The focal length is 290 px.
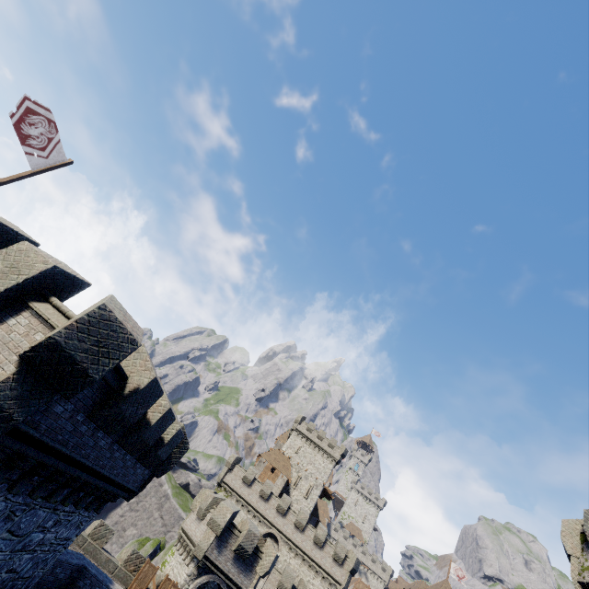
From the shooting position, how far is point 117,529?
6675 cm

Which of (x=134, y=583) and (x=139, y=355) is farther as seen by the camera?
(x=134, y=583)

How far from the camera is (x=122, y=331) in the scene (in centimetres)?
703

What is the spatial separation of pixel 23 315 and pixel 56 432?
2.92 meters

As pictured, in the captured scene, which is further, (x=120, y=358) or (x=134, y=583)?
(x=134, y=583)

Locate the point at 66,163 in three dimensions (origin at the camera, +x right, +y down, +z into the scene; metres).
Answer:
(-9.91, -5.71, 12.81)

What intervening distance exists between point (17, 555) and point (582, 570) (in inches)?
1056

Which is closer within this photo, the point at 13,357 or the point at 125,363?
the point at 13,357

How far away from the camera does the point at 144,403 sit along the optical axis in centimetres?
892

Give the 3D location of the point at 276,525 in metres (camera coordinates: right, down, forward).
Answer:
(-2.40, 30.85, 39.41)

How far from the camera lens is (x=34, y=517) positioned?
8.91 metres

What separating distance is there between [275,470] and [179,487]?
39.6m

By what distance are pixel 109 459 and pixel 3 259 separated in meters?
7.04

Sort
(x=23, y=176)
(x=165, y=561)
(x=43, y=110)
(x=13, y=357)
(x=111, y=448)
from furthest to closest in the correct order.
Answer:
(x=165, y=561)
(x=23, y=176)
(x=43, y=110)
(x=111, y=448)
(x=13, y=357)

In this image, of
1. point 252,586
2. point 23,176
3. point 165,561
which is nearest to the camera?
point 23,176

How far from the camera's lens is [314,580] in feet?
121

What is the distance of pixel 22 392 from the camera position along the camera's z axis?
598 cm

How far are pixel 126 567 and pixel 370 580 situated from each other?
88930 mm

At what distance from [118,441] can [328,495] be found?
59908mm

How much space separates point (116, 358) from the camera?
271 inches

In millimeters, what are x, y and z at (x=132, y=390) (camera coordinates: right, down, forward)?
(-4585, 2715, 8312)

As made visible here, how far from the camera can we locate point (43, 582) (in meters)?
13.8

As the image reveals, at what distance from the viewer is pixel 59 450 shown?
7469 mm
